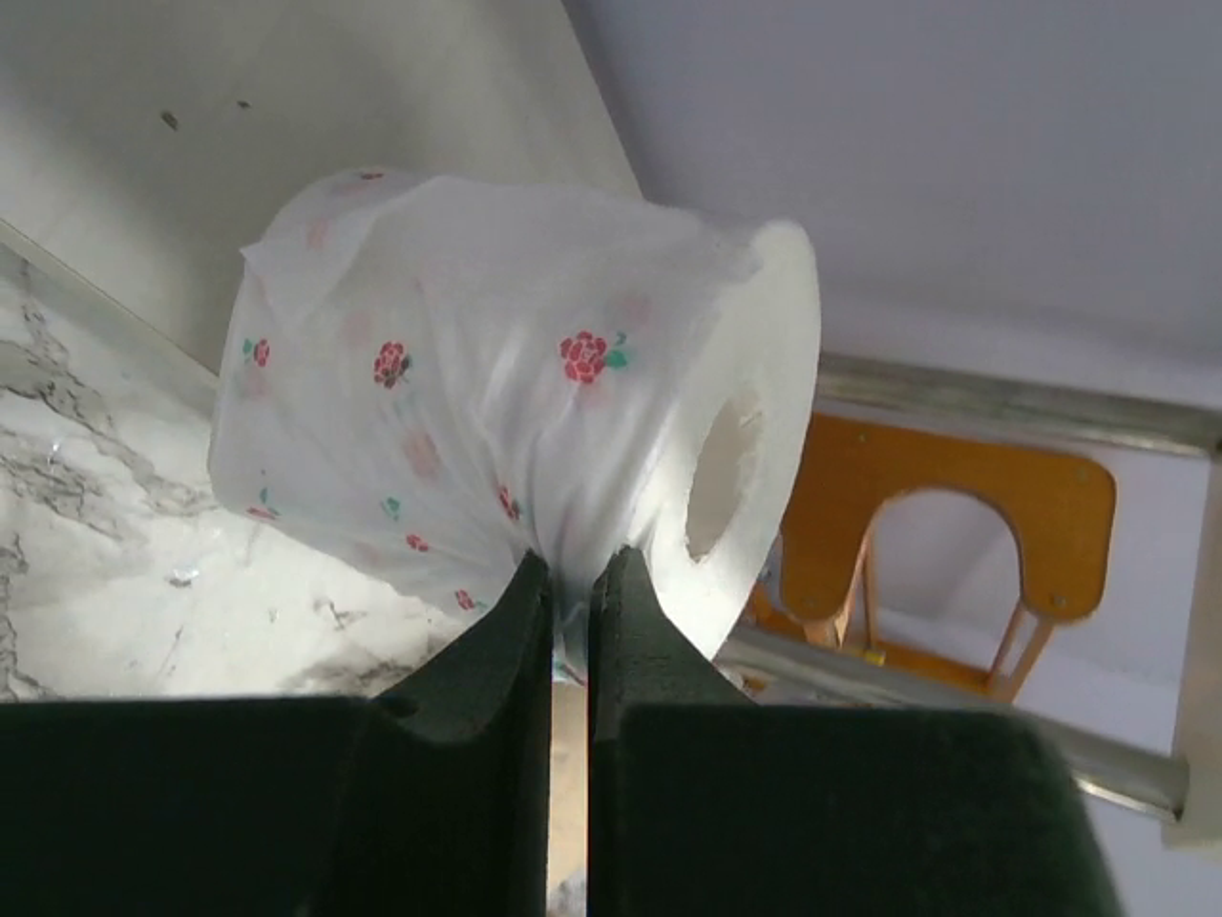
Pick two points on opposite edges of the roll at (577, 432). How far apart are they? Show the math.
Physical span ≈ 14.2 cm
Edges: (222, 374), (795, 468)
Apparent span = √((795 − 222)² + (468 − 374)²) = 581 px
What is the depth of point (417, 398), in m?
0.141
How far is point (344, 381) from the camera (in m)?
0.150
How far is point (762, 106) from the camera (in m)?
0.319
